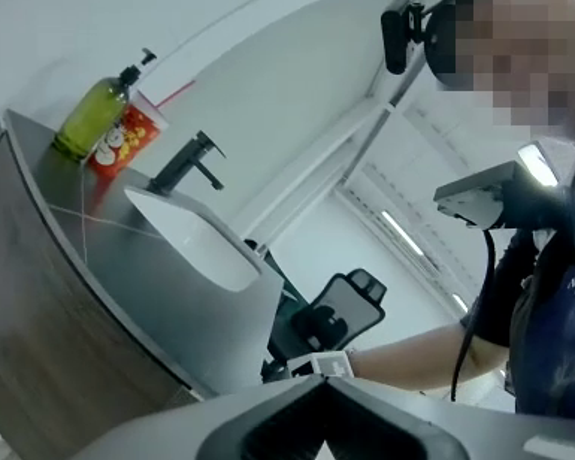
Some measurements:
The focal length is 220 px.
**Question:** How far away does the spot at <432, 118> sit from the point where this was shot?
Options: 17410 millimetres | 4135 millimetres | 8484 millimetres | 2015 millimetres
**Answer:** 2015 millimetres

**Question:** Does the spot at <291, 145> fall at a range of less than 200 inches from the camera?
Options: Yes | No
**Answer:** Yes

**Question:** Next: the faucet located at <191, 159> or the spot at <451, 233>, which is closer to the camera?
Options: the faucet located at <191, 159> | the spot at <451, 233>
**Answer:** the faucet located at <191, 159>

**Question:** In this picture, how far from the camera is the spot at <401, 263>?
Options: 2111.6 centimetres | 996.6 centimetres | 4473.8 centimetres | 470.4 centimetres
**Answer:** 470.4 centimetres

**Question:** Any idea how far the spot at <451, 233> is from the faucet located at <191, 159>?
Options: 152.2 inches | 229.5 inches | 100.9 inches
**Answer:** 152.2 inches

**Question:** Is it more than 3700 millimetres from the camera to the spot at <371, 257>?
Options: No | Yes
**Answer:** Yes

